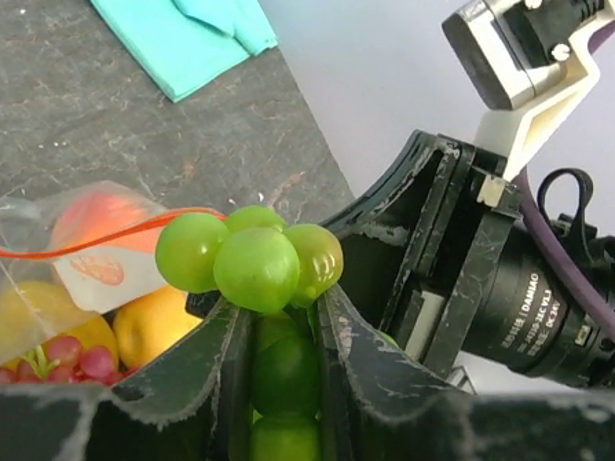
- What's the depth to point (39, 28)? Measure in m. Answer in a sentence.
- The range from the camera to point (39, 28) is 0.465 metres.
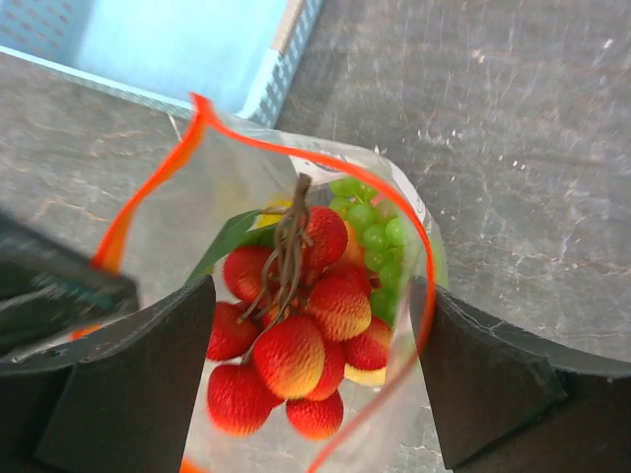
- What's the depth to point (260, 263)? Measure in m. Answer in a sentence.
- The range from the camera to point (260, 263) is 0.231 metres.
